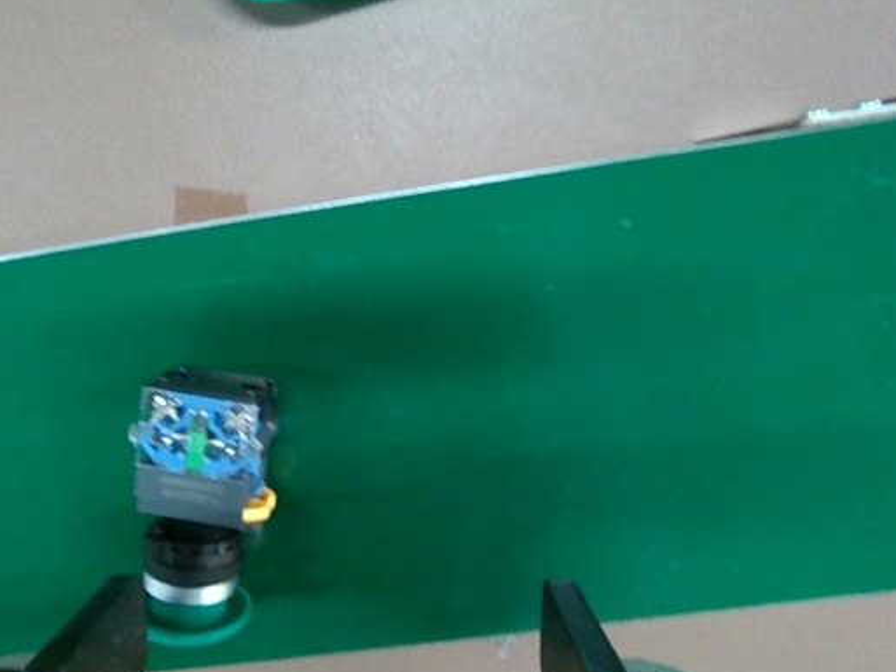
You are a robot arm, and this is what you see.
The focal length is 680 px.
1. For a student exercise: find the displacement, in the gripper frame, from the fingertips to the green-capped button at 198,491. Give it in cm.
left 4.2 cm, then up 2.0 cm, then forward 2.1 cm
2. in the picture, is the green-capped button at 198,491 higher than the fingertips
yes
